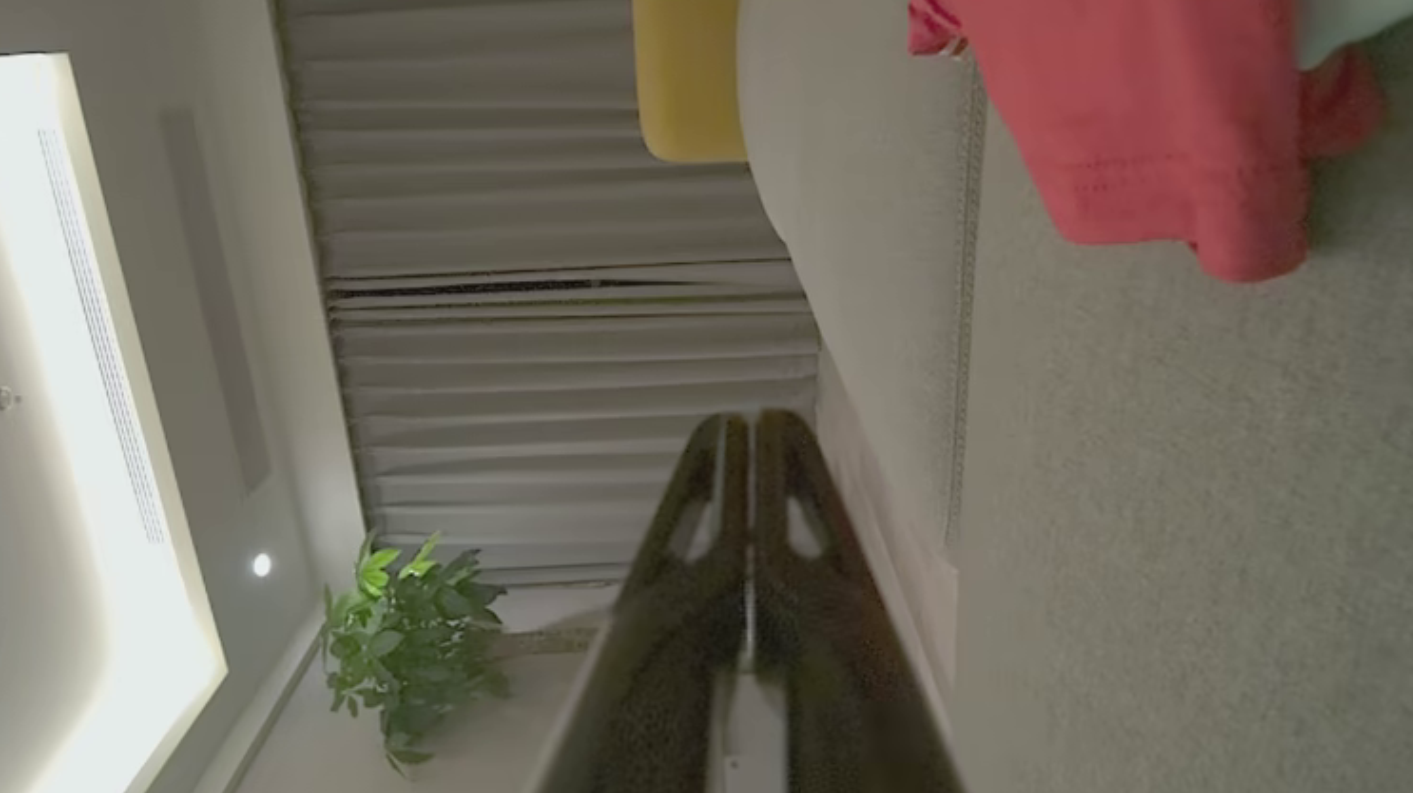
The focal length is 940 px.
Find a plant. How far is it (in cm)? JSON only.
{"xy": [406, 639], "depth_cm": 334.9}
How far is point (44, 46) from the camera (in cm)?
263.5
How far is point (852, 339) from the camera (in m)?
0.808
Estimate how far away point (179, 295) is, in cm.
329.9
